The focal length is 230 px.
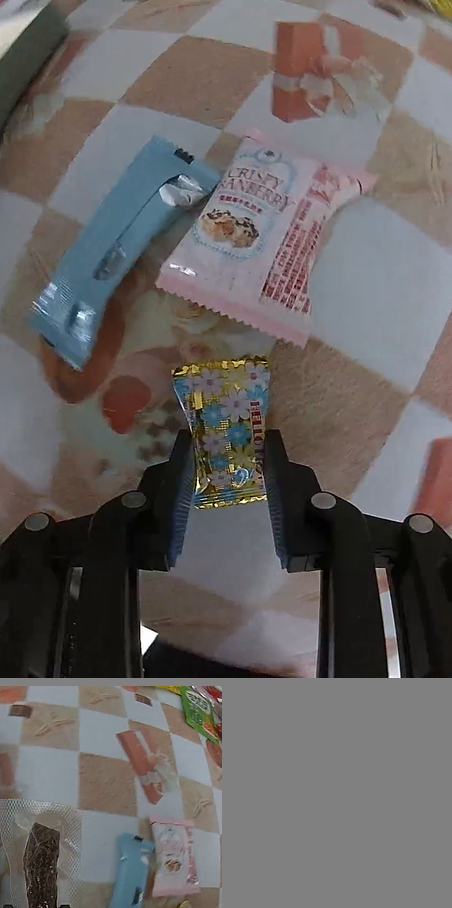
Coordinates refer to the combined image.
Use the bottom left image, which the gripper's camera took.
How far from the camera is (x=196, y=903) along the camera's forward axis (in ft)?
0.762

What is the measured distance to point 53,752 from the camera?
0.762 ft

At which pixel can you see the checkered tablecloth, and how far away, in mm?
[59,689], 274 mm

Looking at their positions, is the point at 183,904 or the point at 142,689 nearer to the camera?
the point at 183,904

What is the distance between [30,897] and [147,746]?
0.767 ft

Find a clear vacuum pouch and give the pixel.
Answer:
(43, 884)

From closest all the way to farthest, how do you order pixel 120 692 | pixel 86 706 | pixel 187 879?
1. pixel 187 879
2. pixel 86 706
3. pixel 120 692

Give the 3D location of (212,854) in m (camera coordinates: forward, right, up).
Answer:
(0.264, 0.135, -0.062)

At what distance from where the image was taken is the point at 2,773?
0.204 meters

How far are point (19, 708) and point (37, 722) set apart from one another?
3.0 centimetres

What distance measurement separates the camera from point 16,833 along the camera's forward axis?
0.361 feet

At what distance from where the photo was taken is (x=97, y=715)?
0.903ft

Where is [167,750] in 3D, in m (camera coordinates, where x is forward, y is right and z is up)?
(0.296, 0.079, 0.064)

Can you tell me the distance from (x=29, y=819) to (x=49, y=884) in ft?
0.122

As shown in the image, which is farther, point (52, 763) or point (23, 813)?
point (52, 763)

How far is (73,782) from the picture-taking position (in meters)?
0.226

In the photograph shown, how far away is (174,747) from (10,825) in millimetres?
256

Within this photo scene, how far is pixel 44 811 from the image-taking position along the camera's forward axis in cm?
12.2

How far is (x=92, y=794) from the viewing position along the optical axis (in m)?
0.229
